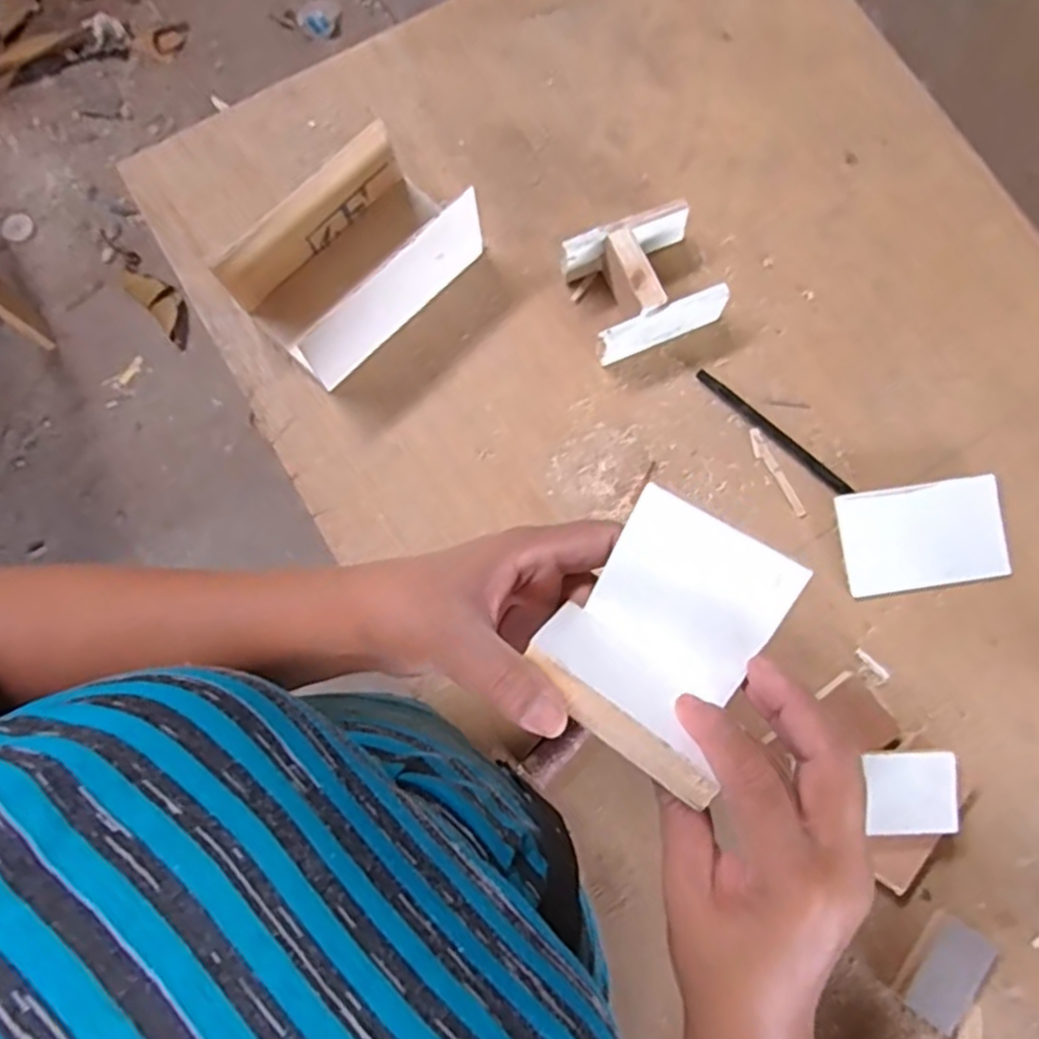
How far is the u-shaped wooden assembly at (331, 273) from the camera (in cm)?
48.2
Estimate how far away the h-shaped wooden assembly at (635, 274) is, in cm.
48.7
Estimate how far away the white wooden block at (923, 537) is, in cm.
47.6
